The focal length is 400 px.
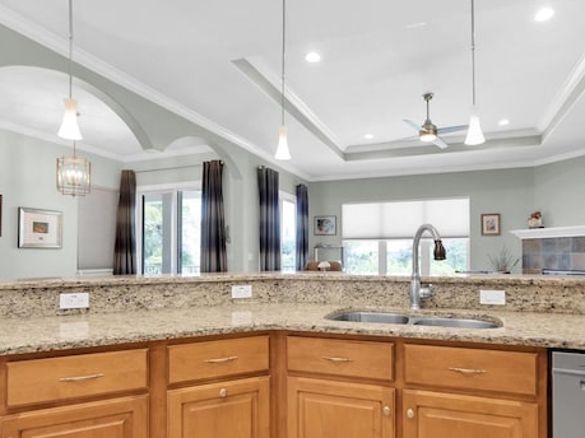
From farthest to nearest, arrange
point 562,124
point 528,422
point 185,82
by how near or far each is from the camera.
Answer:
1. point 562,124
2. point 185,82
3. point 528,422

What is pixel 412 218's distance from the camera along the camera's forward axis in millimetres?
7197

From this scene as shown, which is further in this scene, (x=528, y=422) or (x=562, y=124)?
(x=562, y=124)

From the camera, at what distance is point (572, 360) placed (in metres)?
1.27

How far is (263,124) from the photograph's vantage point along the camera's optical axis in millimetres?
4715

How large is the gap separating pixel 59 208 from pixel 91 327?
4.71 meters

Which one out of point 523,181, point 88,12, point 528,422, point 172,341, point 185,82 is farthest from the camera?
point 523,181

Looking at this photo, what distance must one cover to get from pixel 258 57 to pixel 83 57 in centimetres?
132

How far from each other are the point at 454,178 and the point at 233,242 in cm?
401

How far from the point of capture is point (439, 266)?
6.97 meters

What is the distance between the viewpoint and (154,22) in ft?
9.02

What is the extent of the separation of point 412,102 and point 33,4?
344cm

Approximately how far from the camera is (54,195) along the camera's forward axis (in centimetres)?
571

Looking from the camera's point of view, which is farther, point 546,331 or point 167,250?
point 167,250

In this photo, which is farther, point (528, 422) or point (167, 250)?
point (167, 250)

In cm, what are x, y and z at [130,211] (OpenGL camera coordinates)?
(-257, 10, -664)

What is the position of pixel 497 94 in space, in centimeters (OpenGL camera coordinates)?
(222, 134, -412)

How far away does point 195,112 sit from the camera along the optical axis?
438 centimetres

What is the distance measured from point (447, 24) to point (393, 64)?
0.71 metres

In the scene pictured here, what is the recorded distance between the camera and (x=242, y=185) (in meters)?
5.55

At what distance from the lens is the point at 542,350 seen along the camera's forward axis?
1329mm

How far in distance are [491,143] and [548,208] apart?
4.91 ft

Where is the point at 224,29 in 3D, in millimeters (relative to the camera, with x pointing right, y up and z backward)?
(-447, 1287, -2797)
